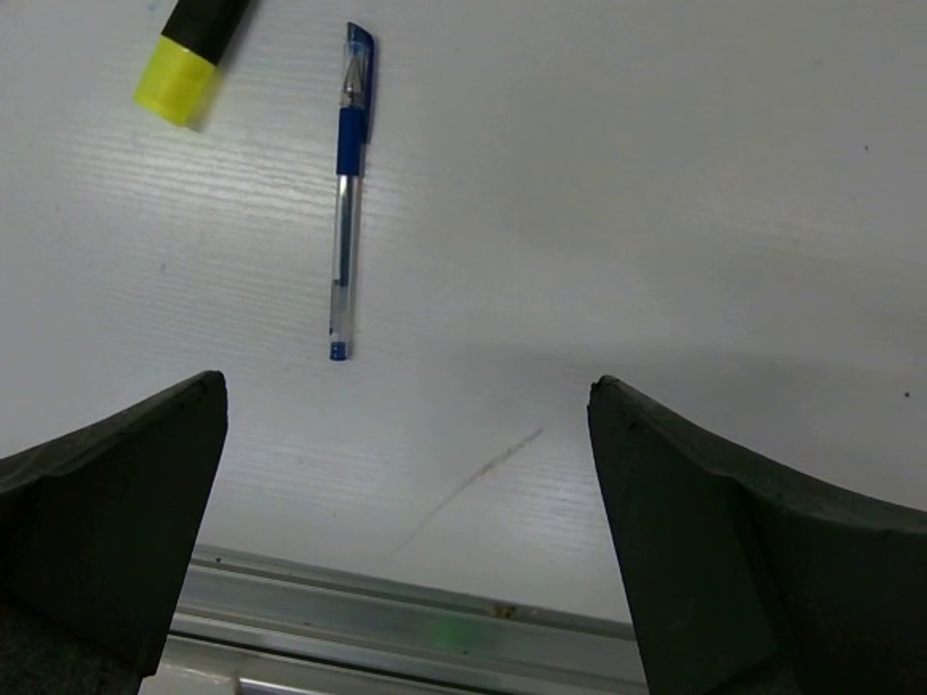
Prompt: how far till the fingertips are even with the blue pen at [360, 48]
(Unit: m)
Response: around 0.178 metres

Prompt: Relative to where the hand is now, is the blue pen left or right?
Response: left

